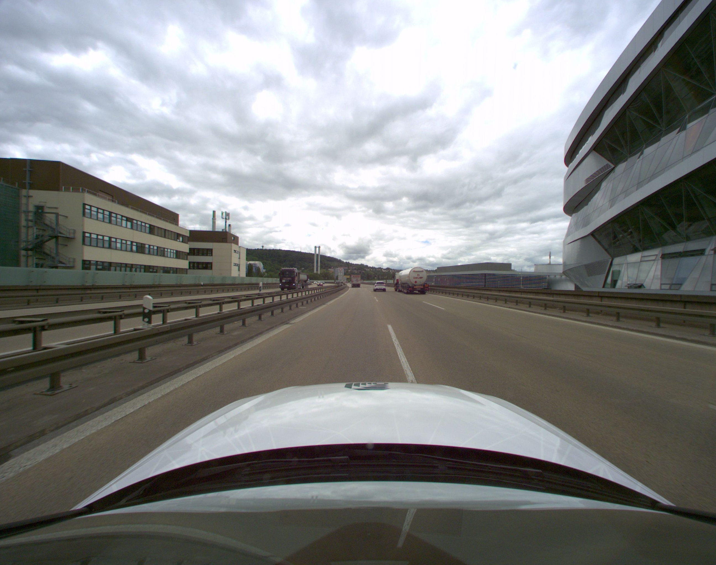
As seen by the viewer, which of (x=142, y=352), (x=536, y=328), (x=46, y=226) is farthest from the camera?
(x=46, y=226)

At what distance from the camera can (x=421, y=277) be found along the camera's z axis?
31.9 metres

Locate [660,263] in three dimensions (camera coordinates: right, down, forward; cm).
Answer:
(3559, -206, 3203)

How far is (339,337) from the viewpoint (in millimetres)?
7404

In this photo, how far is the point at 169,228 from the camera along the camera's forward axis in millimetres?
62058

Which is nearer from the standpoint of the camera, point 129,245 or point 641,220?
point 641,220

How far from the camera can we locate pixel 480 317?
11.5 meters

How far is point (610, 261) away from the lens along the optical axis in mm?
42162

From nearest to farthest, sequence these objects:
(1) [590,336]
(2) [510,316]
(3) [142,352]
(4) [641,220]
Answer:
(3) [142,352]
(1) [590,336]
(2) [510,316]
(4) [641,220]

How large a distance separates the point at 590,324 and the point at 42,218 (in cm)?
6342

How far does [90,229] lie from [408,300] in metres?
50.8

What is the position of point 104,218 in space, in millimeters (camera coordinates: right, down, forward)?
(-43439, -10345, 45024)

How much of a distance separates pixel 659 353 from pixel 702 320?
3.08 meters

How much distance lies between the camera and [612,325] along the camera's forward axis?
9033 mm

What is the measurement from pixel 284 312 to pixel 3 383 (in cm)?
1002

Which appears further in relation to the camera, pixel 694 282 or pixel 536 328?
pixel 694 282

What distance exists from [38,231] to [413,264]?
54.6 meters

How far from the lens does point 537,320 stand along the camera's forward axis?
34.4 ft

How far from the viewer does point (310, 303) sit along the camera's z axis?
1863cm

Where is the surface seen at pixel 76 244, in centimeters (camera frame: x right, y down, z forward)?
(-4300, -544, 4018)

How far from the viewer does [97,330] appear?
24.0 feet

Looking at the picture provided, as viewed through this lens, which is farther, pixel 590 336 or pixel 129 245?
pixel 129 245

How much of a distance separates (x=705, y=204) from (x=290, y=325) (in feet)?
136
